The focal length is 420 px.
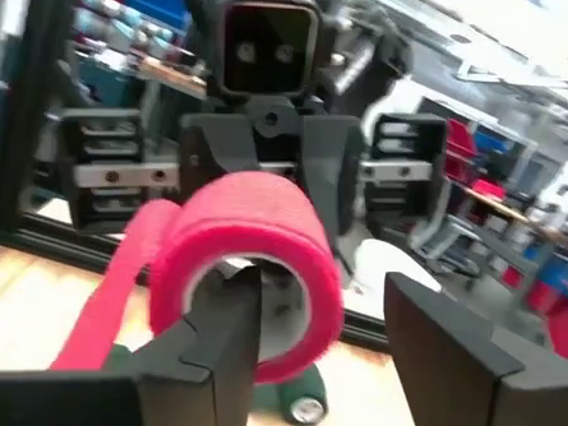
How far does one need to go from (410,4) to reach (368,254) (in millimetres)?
3614

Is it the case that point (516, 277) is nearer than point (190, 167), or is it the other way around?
point (190, 167)

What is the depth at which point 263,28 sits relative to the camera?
187 millimetres

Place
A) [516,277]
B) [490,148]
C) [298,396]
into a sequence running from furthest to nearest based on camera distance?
[490,148]
[516,277]
[298,396]

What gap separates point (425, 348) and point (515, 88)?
5306mm

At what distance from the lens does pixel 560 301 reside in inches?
110.27

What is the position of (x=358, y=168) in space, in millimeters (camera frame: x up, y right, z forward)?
(20, 33, 184)

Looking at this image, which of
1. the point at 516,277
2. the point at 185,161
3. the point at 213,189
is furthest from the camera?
the point at 516,277

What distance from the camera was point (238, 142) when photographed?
6.65 inches

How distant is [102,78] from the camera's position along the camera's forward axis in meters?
2.03

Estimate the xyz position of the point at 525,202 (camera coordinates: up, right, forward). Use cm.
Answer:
(9.8, 218.4, 369.9)

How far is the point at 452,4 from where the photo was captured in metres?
4.28

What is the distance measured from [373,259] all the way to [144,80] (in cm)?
151.5

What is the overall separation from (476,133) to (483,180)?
0.79 metres

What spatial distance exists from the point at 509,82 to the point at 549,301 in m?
2.73

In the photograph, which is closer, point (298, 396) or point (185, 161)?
point (185, 161)

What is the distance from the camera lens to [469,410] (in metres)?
0.07

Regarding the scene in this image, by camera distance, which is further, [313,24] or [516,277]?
[516,277]

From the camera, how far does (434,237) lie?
11.427 feet

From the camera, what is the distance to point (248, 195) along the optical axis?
98mm

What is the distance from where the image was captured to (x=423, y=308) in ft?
0.26

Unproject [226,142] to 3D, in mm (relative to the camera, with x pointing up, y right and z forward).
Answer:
(29, -23, 168)

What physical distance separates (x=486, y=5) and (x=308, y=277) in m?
5.01
